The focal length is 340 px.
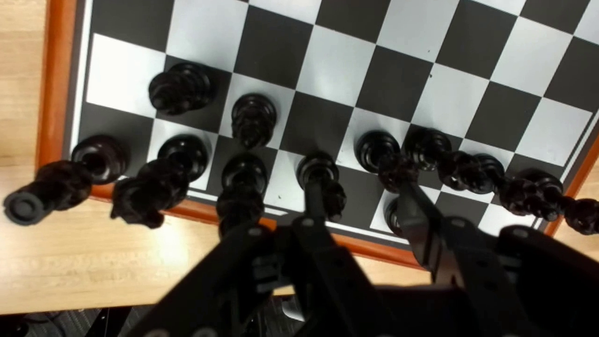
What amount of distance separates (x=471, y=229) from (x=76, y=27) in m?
0.223

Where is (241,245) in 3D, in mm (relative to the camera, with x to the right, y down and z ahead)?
(-19, 24, 110)

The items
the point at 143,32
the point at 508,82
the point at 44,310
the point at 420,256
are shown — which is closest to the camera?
the point at 420,256

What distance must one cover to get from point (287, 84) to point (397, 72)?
6.8 cm

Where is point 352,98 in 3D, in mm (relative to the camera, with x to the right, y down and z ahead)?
(33, -44, 214)

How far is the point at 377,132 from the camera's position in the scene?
0.722ft

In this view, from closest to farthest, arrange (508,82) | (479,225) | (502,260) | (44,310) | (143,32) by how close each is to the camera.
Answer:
(502,260) < (143,32) < (508,82) < (479,225) < (44,310)

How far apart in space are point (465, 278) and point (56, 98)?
236 mm

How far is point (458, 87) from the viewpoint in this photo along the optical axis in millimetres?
216

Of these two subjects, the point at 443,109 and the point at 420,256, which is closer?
the point at 420,256

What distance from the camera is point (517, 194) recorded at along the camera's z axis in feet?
0.618

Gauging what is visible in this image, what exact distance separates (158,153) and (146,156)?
0.013 meters

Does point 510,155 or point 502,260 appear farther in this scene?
point 510,155

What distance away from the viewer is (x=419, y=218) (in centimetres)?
15.3

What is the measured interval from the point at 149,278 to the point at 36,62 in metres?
0.168

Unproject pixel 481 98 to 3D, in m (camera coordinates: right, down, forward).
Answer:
(0.116, -0.045, 0.220)

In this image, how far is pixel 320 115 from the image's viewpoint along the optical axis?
21.6cm

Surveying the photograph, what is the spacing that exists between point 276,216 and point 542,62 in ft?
0.646

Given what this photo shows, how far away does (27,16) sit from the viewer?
0.204m

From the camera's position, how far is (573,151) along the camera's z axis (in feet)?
0.773

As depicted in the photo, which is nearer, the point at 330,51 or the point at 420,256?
the point at 420,256

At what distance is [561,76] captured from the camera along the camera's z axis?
21.9 centimetres

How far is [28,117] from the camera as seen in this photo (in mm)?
223
